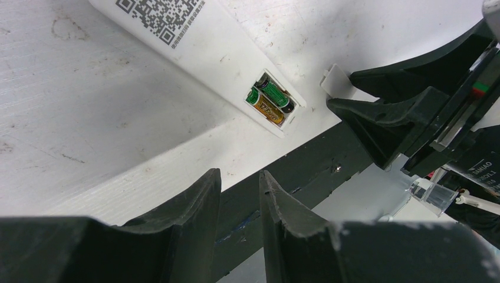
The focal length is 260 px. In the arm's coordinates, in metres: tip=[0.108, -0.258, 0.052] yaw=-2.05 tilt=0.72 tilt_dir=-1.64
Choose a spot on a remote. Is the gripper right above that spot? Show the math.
Remote: at (218, 53)
Going straight down, the gripper lands at: (201, 139)
Offset right in the picture ≈ 0.004 m
Offset up in the picture ≈ 0.063 m
Picture right, in the arm's axes = (cos(yaw), sin(yaw)) = (cos(-2.05), sin(-2.05)) = (-0.461, -0.887)
Picture up, in the arm's axes = (-sin(yaw), cos(yaw)) = (0.887, -0.461)
Move = offset right × picture right + offset up × picture up = 0.004 × (-0.461, -0.887) + 0.063 × (0.887, -0.461) = (0.054, -0.033) m
Goal = tip + move = (0.108, -0.258) + (0.054, -0.033) = (0.162, -0.291) m
Distance to move = √(0.054² + (-0.033)²) = 0.063 m
Lined up (within 0.02 m)? 0.063 ≥ 0.02, so no
